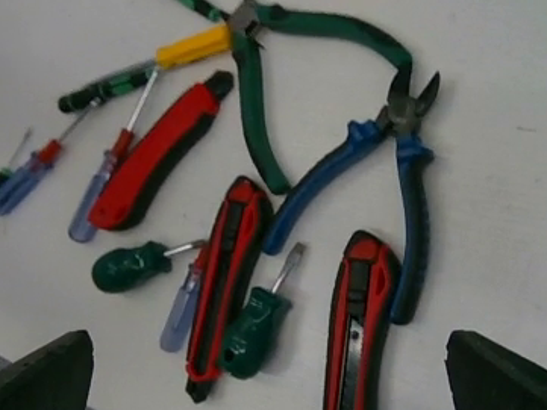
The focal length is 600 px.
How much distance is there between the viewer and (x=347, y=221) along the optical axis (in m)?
0.377

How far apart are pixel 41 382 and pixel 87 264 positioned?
1.298ft

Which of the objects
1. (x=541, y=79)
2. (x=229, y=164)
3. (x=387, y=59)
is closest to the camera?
(x=541, y=79)

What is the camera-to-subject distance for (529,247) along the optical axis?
31.9 cm

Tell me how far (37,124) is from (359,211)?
329 mm

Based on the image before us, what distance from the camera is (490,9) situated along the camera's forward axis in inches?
13.66

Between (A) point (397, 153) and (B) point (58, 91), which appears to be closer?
(A) point (397, 153)

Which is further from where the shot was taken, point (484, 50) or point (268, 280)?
point (268, 280)

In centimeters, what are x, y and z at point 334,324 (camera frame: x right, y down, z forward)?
(3.7, 7.3, 35.7)

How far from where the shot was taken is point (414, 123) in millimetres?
347

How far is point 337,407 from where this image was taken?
347 mm

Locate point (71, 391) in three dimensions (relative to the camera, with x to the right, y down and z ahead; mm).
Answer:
(-45, 42, 131)

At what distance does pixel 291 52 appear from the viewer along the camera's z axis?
414mm

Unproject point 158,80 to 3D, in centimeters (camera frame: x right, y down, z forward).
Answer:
(-9.0, -9.6, 47.5)

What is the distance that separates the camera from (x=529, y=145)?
1.070ft

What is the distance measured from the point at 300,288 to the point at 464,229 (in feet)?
0.364

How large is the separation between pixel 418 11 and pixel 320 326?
0.666 feet

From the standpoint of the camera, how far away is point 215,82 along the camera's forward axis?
436mm

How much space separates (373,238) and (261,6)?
17.9 centimetres

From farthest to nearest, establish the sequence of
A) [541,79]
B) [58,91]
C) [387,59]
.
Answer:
[58,91] → [387,59] → [541,79]

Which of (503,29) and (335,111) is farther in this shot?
(335,111)

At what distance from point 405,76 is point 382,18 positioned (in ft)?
0.155

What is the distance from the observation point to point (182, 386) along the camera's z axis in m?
0.429
